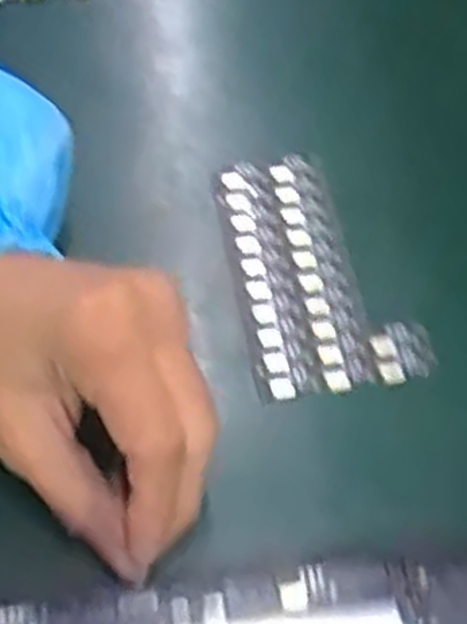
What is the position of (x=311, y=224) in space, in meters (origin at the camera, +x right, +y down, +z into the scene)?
(0.030, -0.034, 0.371)

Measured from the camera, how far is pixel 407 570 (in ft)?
0.934

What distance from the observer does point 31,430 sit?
0.278 metres

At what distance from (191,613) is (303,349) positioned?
0.107 meters

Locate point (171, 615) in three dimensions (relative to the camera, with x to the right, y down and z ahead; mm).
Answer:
(-18, 89, 277)

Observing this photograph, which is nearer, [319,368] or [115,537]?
[115,537]

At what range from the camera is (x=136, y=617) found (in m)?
0.276

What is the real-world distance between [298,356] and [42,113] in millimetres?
128

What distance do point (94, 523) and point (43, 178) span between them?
4.86 inches

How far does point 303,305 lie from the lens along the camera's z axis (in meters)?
0.353

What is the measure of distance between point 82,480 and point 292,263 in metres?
0.125

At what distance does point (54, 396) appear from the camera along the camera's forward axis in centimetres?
28.0

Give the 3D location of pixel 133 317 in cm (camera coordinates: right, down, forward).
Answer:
(-2.8, 0.2, 26.8)

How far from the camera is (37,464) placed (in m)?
0.281

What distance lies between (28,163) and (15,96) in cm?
2.7

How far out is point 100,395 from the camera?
26.5 cm

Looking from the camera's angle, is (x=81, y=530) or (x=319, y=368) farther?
(x=319, y=368)

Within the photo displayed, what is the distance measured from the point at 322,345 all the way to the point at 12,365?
0.124 metres

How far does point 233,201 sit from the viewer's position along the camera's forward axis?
1.228 ft

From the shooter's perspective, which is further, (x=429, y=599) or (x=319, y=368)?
(x=319, y=368)

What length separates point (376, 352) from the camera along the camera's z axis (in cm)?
34.5
